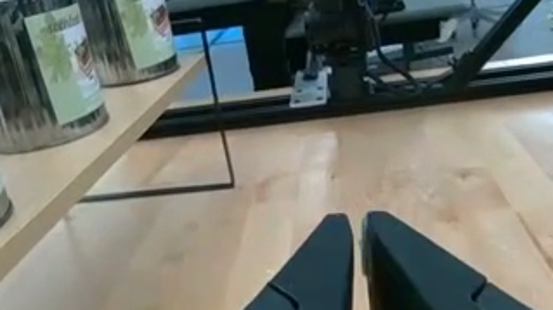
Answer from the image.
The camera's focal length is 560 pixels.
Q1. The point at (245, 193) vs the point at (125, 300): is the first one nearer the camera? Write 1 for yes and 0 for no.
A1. 0

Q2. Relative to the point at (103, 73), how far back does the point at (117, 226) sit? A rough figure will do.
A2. 10cm

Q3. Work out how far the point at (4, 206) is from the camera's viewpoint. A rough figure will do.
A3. 25cm

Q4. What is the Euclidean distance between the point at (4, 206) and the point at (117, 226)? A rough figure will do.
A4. 31cm

